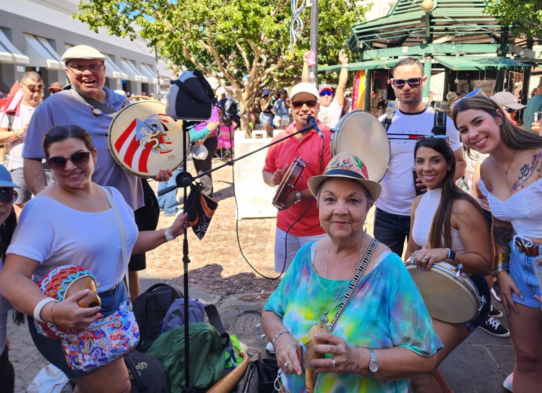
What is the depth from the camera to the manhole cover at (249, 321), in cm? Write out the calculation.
Edges: (235, 322), (260, 321)
True size across the line of sight ≈ 23.1 cm
Size in the image = √((260 − 235)² + (322 − 321)²) = 25 px
Focal length ≈ 460 px
Distance from the camera = focal length × true size ÷ size in the image = 460 × 23.1 ÷ 25 = 425.0 cm
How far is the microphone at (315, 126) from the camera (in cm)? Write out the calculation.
Edges: (310, 115), (322, 138)
True size across the line of sight ≈ 17.7 cm
Size in the image = √((322 − 310)² + (138 − 115)²) = 26 px
Distance from the camera = focal length × true size ÷ size in the image = 460 × 17.7 ÷ 26 = 313.2 cm
